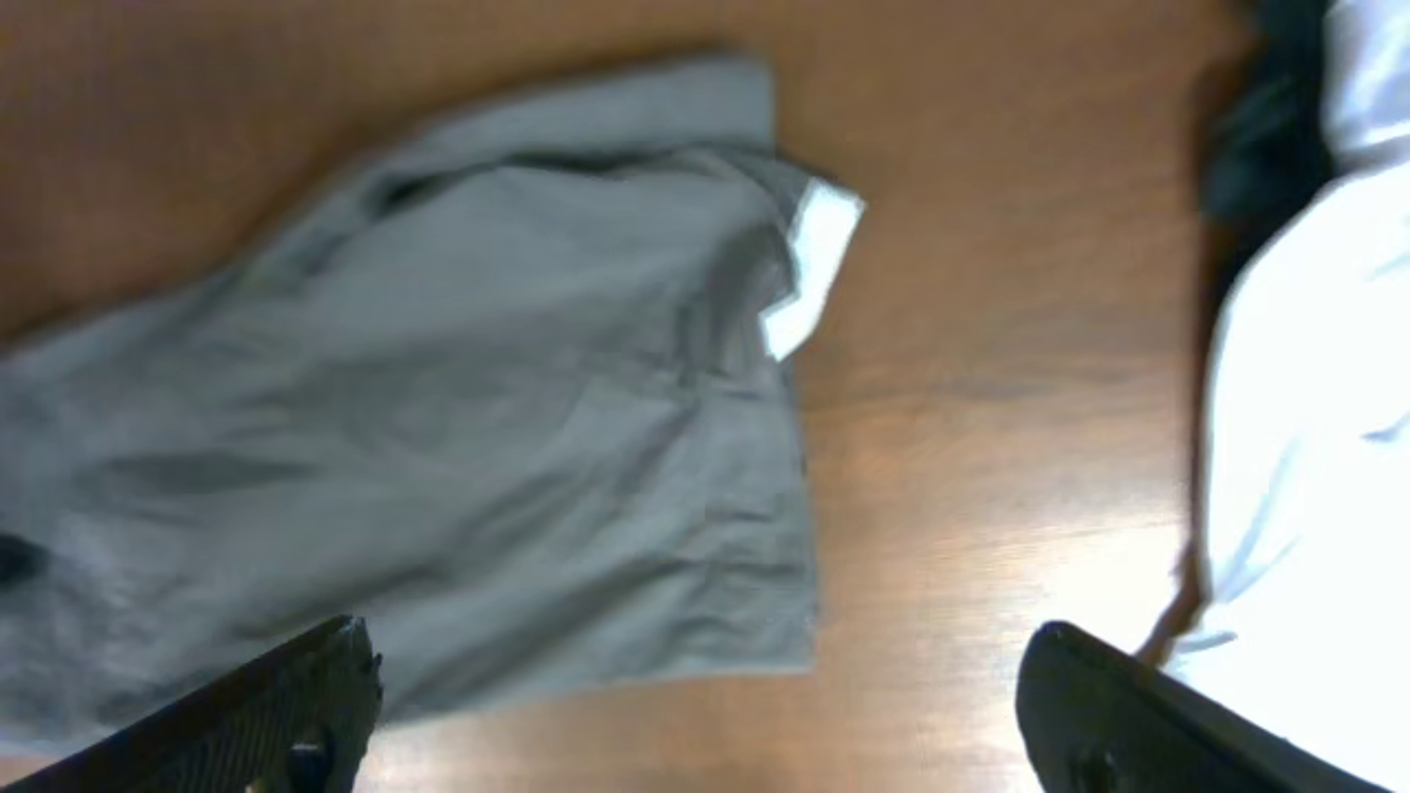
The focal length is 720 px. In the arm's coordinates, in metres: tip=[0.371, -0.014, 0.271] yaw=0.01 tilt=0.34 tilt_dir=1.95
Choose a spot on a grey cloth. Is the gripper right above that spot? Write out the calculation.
Grey cloth: at (437, 430)
Where the gripper would land: (769, 404)
Error right in the image ~ -0.185 m
Error up in the image ~ -0.020 m
Image right, in the arm's axes = (cos(yaw), sin(yaw)) = (cos(0.01), sin(0.01)) = (1.000, 0.010)
Image up, in the arm's axes = (-sin(yaw), cos(yaw)) = (-0.010, 1.000)
Move = error right * image right + error up * image up = -0.185 * (1.000, 0.010) + (-0.020) * (-0.010, 1.000) = (-0.185, -0.022) m
Target = tip + move = (0.371, -0.014) + (-0.185, -0.022) = (0.186, -0.036) m
Length of the move = sqrt((-0.185)**2 + (-0.022)**2) = 0.186 m
Lined up (within 0.02 m)? 0.186 >= 0.02, so no
